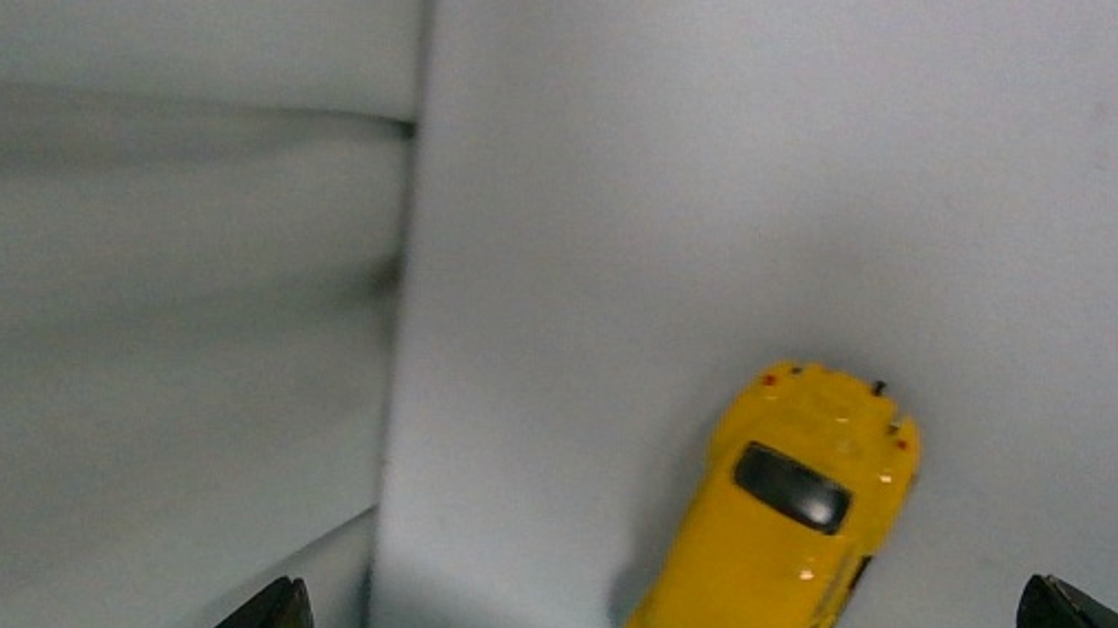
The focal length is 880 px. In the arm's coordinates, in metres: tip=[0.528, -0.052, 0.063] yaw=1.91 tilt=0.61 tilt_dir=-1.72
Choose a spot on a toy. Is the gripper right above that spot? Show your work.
Toy: pixel (772, 547)
Going straight down, the gripper lands at: (883, 385)
Offset right in the picture ≈ -0.012 m
Offset up in the picture ≈ -0.032 m
Picture right, in the arm's axes = (cos(yaw), sin(yaw)) = (cos(1.91), sin(1.91)) = (-0.333, 0.943)
Picture up, in the arm's axes = (-sin(yaw), cos(yaw)) = (-0.943, -0.333)
Move = offset right × picture right + offset up × picture up = -0.012 × (-0.333, 0.943) + (-0.032) × (-0.943, -0.333) = (0.034, -0.001) m
Target = tip + move = (0.528, -0.052) + (0.034, -0.001) = (0.562, -0.053) m
Length of the move = √(0.034² + (-0.001)²) = 0.034 m
Lined up (within 0.02 m)? 0.034 ≥ 0.02, so no
